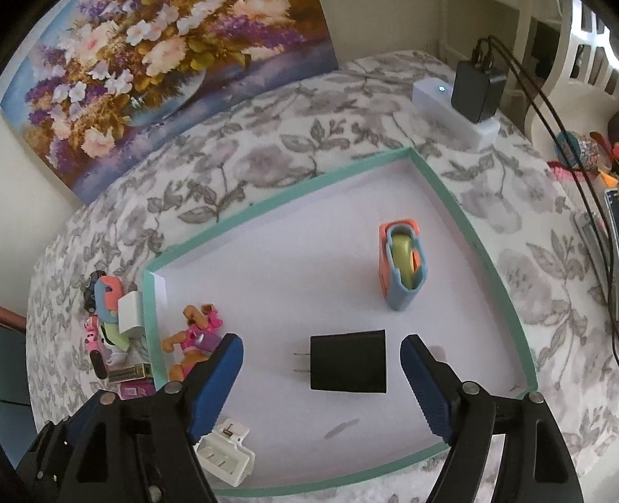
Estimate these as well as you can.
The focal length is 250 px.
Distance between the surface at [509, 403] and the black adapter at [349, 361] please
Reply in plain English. My estimate is 4.1 inches.
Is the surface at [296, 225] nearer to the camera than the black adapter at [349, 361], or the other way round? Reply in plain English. Pretty sure it's the black adapter at [349, 361].
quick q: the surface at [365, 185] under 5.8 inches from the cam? no
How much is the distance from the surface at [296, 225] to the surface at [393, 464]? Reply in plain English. 8.4 inches
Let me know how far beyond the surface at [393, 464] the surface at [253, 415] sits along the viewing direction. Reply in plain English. About 2.0 inches.
